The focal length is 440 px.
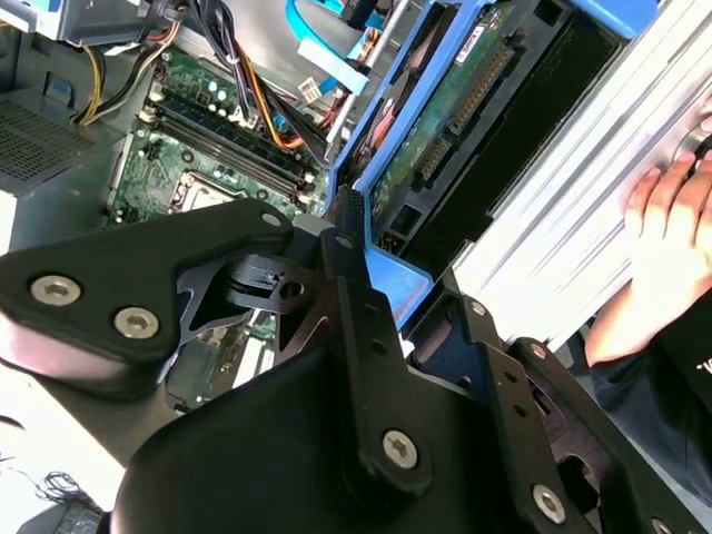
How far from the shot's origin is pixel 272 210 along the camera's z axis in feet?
0.37

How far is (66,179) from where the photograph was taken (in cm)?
32.7

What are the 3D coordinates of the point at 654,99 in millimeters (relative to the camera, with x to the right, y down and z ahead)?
(267, -147, 388)

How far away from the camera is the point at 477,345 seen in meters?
0.10

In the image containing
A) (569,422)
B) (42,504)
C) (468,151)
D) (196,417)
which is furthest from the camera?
(42,504)

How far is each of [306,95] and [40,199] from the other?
205 mm

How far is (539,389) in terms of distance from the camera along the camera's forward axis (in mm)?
109

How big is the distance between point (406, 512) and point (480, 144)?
9.6cm

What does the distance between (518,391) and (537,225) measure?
39.9 cm

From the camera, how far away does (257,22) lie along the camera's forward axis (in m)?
0.36

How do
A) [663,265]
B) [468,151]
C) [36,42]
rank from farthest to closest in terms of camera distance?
[663,265] → [36,42] → [468,151]

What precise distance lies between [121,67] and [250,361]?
30.7 centimetres

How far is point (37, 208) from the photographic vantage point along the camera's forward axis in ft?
1.01

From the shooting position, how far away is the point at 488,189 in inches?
4.99

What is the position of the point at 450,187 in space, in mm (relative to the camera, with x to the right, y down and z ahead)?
(28, -23, 129)

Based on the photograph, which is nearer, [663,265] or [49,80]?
[49,80]

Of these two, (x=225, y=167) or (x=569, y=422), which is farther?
(x=225, y=167)

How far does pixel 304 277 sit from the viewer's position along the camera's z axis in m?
0.11

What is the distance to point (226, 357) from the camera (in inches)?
18.17

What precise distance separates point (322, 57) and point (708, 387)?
0.58 metres

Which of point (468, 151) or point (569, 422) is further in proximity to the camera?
point (468, 151)

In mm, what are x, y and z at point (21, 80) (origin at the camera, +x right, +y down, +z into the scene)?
(-290, -160, 379)

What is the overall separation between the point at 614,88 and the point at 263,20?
30.9 cm
